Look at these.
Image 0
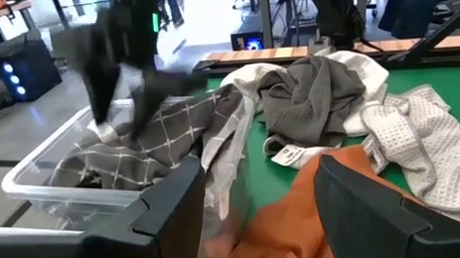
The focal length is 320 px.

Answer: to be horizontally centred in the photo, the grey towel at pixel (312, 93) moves left.
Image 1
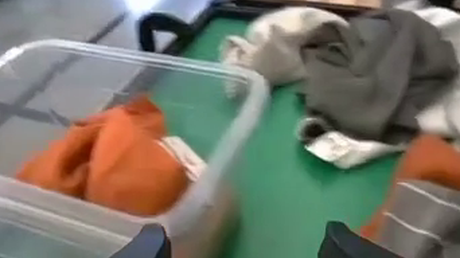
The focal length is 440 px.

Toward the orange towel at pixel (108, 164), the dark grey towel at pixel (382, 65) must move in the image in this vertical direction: down.
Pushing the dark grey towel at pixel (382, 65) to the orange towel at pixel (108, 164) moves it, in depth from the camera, closer
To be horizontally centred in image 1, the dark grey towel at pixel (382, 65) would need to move left.
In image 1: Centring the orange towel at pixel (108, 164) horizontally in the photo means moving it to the right.
